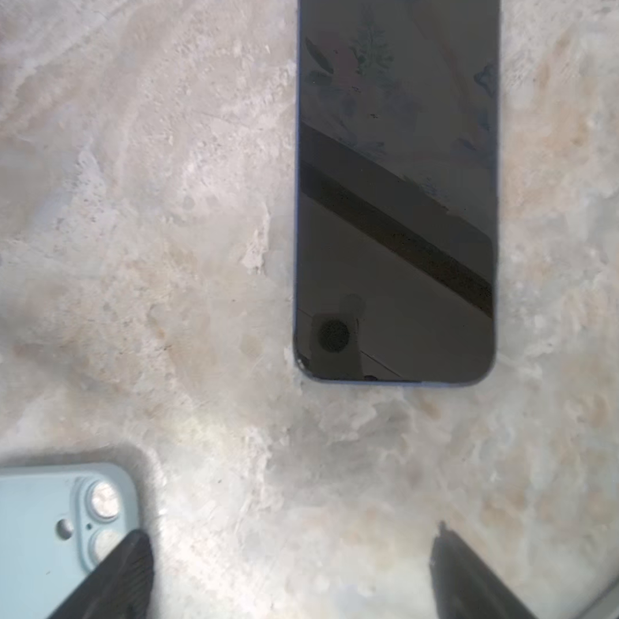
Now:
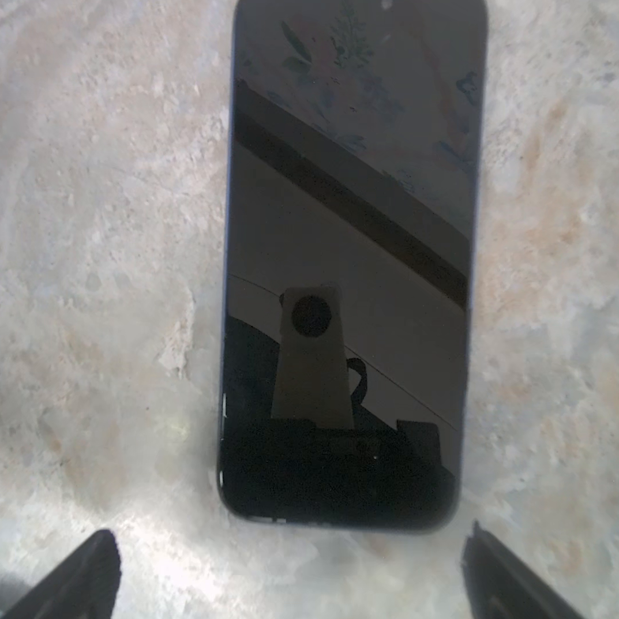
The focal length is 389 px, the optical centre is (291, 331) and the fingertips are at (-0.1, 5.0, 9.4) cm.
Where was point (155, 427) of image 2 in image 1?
[240, 315]
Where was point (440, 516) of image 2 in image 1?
[482, 372]
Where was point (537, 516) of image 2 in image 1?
[565, 375]
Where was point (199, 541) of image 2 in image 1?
[277, 407]
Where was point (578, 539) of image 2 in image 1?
[603, 394]
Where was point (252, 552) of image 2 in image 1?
[321, 415]
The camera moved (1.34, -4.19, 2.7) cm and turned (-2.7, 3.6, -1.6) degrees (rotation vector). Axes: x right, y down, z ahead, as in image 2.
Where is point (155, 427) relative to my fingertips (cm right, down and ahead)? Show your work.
Match in image 1: (240, 315)
Lens distortion: small
Corrected for the turn = (240, 315) rotated by (2.7, -3.6, 1.6) degrees = (215, 295)
Disparity in y = 295 - 427 = -132 px
Pixels from centre = 295 - 331 = -36 px
Depth = (focal length * move down - pixels from centre * move ahead) / disparity = (389 * (-4.19) - (-36) * 2.7) / (-132) = (-1629.91 - (-97.2)) / (-132) = -1532.71 / (-132) = 11.6 cm
Right of the camera: about -4.0 cm
Down from the camera: about 2.7 cm
From the fingertips = (right, down, depth) - fingertips = (-4.0, 2.7, 11.6) - (-0.1, 5.0, 9.4) = (-3.9, -2.3, 2.2) cm
Between the fingers? no
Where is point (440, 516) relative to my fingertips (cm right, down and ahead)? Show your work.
Match in image 1: (482, 372)
Lens distortion: small
Corrected for the turn = (482, 372) rotated by (2.7, -3.6, 1.6) degrees = (451, 357)
Disparity in y = 357 - 516 = -159 px
Pixels from centre = 357 - 331 = 26 px
Depth = (focal length * move down - pixels from centre * move ahead) / disparity = (389 * (-4.19) - 26 * 2.7) / (-159) = (-1629.91 - 70.2) / (-159) = -1700.11 / (-159) = 10.7 cm
Right of the camera: about 4.1 cm
Down from the camera: about 4.8 cm
From the fingertips = (right, down, depth) - fingertips = (4.1, 4.8, 10.7) - (-0.1, 5.0, 9.4) = (4.2, -0.2, 1.3) cm
Between the fingers? maybe
